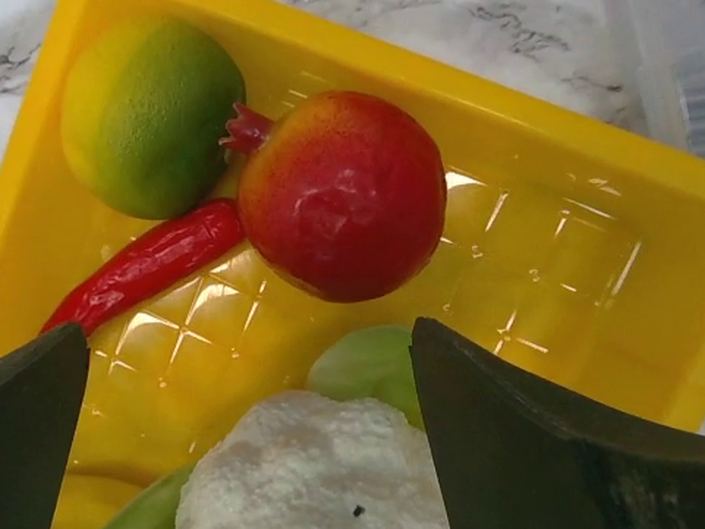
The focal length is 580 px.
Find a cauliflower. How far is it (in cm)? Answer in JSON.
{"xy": [314, 507], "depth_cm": 17.8}
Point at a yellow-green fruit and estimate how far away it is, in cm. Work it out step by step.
Pixel: (154, 90)
Edge pixels: (121, 211), (176, 19)
Span in pixels = sqrt((176 - 121)^2 + (211 - 19)^2) = 200 px
Real span ≈ 7.0 cm
Depth = focal length * real span / span in pixels = 580 * 7.0 / 200 = 20.3 cm
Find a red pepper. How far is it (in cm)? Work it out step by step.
Pixel: (189, 241)
Edge pixels: (126, 247), (154, 294)
Span in pixels = sqrt((154 - 126)^2 + (294 - 247)^2) = 55 px
Real span ≈ 2.3 cm
Depth = focal length * real span / span in pixels = 580 * 2.3 / 55 = 24.3 cm
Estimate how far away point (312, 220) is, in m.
0.180
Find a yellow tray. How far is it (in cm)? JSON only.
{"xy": [584, 263], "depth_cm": 23.1}
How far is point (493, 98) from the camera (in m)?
0.179
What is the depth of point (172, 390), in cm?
26.5
